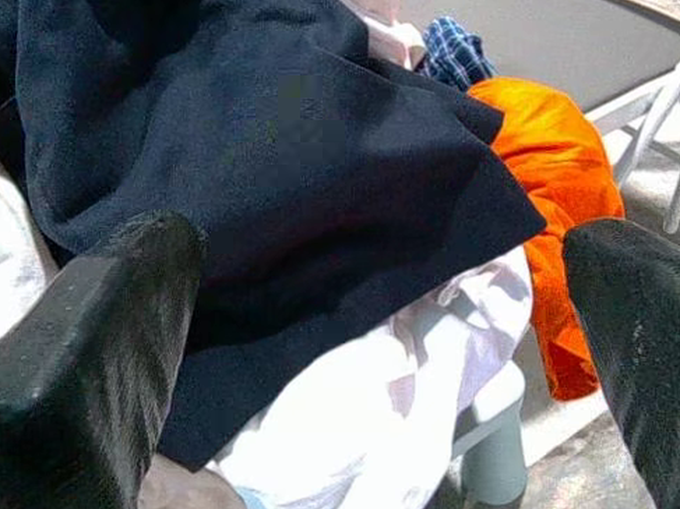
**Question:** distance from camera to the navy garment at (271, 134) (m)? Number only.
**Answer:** 0.216

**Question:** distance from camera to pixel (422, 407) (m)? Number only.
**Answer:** 0.229

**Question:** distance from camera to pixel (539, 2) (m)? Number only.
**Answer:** 0.797

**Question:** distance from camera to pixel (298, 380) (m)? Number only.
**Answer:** 0.228

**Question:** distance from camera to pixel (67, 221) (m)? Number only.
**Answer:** 0.218

